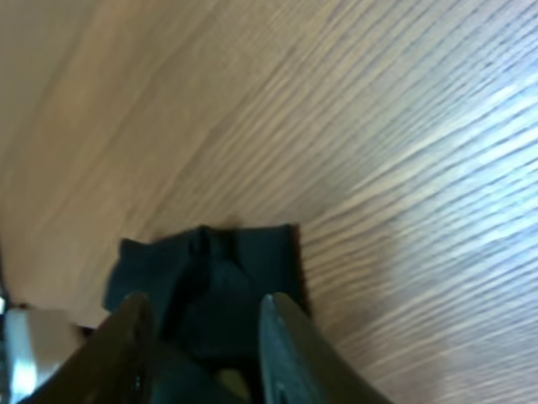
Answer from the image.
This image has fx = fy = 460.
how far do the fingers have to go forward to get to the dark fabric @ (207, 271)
about 0.241 meters
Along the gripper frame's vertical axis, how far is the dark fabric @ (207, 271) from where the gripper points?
0.187 meters down
